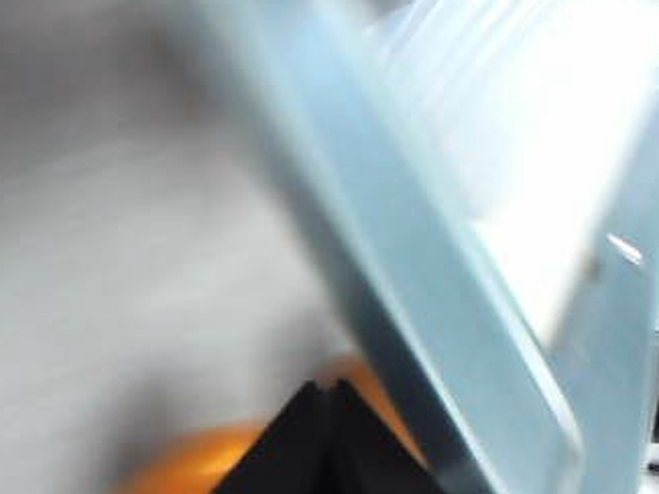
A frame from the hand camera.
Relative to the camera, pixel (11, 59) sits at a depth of 17.2 cm.
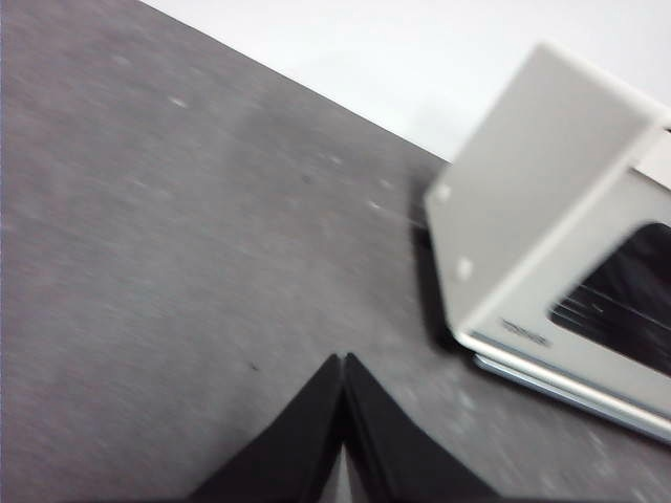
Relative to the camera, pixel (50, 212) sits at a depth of 27.8 cm.
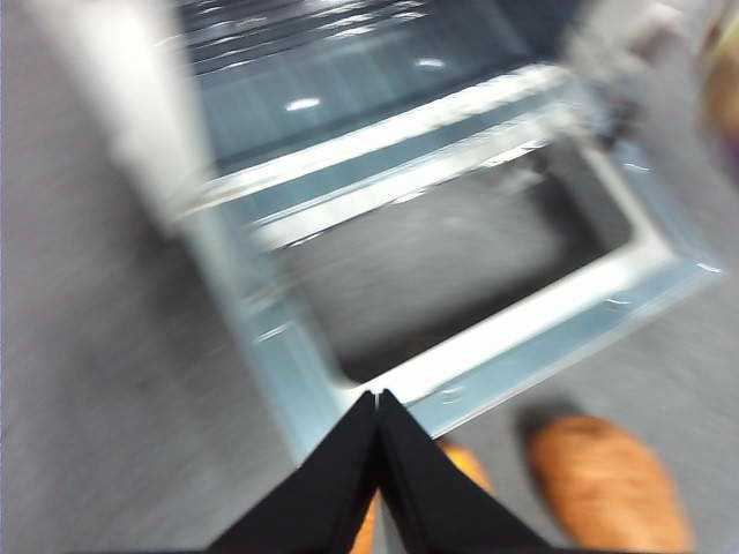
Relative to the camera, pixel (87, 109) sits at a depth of 34.4 cm.
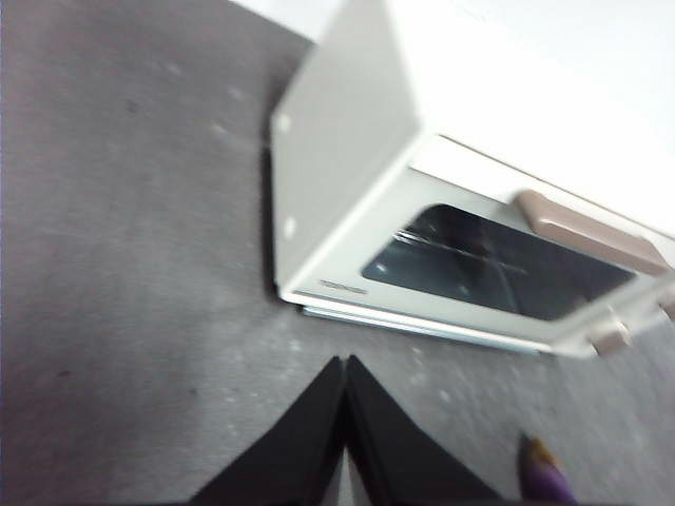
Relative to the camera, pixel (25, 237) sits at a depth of 30.7 cm.
